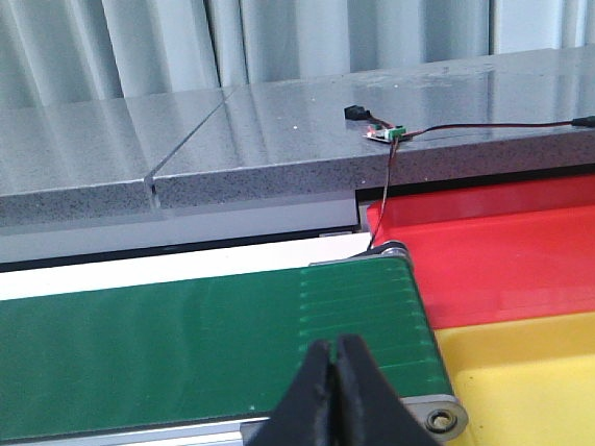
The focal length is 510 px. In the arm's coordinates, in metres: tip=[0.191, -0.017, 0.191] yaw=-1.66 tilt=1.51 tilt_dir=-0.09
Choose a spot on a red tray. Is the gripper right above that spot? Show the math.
Red tray: pixel (517, 250)
Spot straight below the gripper: below the image
Offset right in the image ≈ 0.168 m
Offset up in the image ≈ 0.379 m
Image right, in the arm's axes = (cos(yaw), sin(yaw)) = (cos(-1.66), sin(-1.66)) = (-0.089, -0.996)
Image up, in the arm's axes = (-sin(yaw), cos(yaw)) = (0.996, -0.089)
Move = offset right · image right + offset up · image up = 0.168 · (-0.089, -0.996) + 0.379 · (0.996, -0.089) = (0.363, -0.201) m
Goal = tip + move = (0.191, -0.017) + (0.363, -0.201) = (0.554, -0.218) m
Distance to move = √(0.363² + (-0.201)²) = 0.415 m
Lined up (within 0.02 m)? 0.415 ≥ 0.02, so no
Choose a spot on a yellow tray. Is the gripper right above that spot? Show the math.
Yellow tray: pixel (561, 393)
Spot straight below the gripper: below the image
Offset right in the image ≈ 0.132 m
Offset up in the image ≈ 0.179 m
Image right, in the arm's axes = (cos(yaw), sin(yaw)) = (cos(-1.66), sin(-1.66)) = (-0.089, -0.996)
Image up, in the arm's axes = (-sin(yaw), cos(yaw)) = (0.996, -0.089)
Move = offset right · image right + offset up · image up = 0.132 · (-0.089, -0.996) + 0.179 · (0.996, -0.089) = (0.167, -0.147) m
Goal = tip + move = (0.191, -0.017) + (0.167, -0.147) = (0.358, -0.164) m
Distance to move = √(0.167² + (-0.147)²) = 0.222 m
Lined up (within 0.02 m)? 0.222 ≥ 0.02, so no
